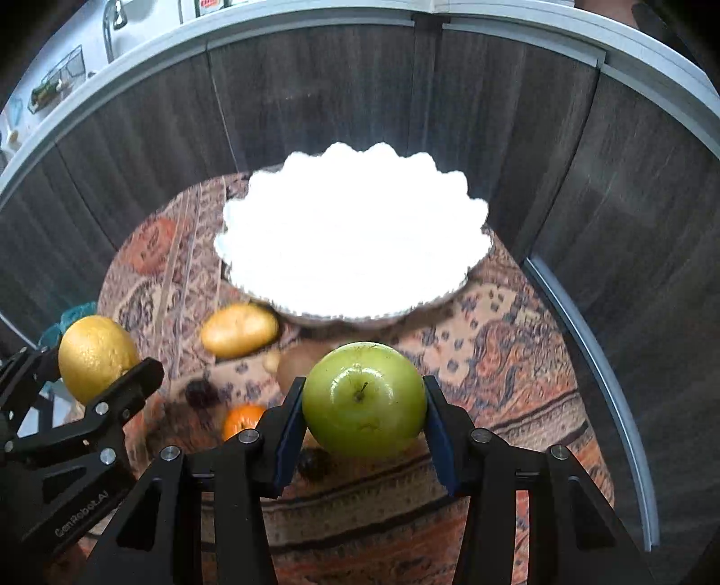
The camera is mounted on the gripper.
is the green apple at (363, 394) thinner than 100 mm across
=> Yes
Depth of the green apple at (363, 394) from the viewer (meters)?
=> 0.088 m
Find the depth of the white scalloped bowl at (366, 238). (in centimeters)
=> 32.1 cm
